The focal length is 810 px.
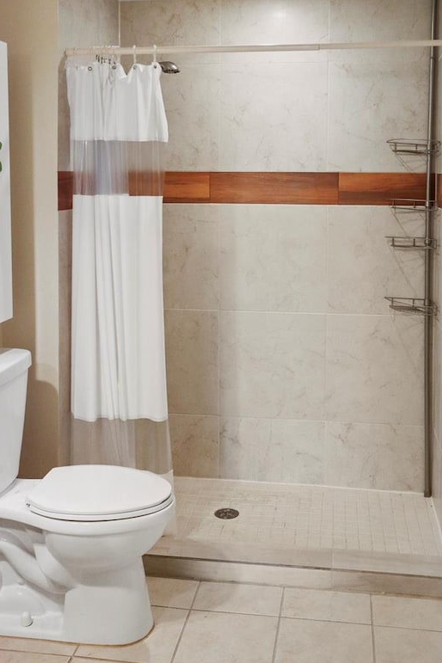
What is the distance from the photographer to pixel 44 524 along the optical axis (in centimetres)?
260

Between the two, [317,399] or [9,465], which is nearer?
[9,465]

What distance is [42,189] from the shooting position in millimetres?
3065

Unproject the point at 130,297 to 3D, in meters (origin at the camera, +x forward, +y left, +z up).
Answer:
(3.11, 0.35, 0.13)

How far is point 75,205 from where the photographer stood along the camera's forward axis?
309 cm

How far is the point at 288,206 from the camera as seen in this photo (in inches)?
146

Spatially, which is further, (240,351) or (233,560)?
(240,351)

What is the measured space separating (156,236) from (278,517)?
53.7 inches

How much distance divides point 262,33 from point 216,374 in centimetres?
160

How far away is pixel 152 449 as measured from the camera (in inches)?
127

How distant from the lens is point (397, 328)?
12.2 ft

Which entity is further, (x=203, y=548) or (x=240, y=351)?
(x=240, y=351)

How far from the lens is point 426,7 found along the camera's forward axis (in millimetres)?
3483

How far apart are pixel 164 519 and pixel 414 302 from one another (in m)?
1.64

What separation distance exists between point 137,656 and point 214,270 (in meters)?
1.80

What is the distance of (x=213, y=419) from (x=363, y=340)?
82cm

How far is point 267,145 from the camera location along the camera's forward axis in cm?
368

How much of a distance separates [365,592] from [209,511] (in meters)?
0.87

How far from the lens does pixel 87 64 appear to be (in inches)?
119

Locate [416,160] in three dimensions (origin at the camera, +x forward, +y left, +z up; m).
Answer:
(3.58, -0.87, 0.76)

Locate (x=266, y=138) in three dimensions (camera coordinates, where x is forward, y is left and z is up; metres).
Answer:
(3.68, -0.21, 0.88)
